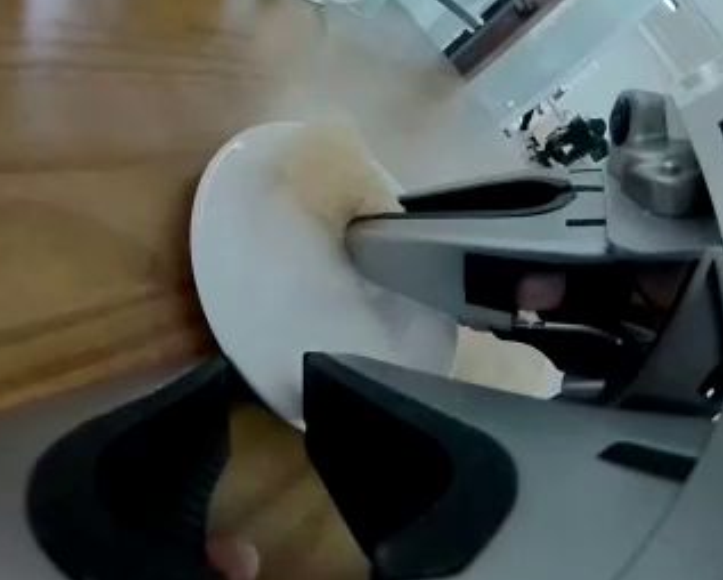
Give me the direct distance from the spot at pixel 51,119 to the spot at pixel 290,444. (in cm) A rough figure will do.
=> 15 centimeters.
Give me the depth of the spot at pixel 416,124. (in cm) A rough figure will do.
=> 31 centimeters.
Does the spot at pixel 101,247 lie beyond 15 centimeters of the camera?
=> Nope.
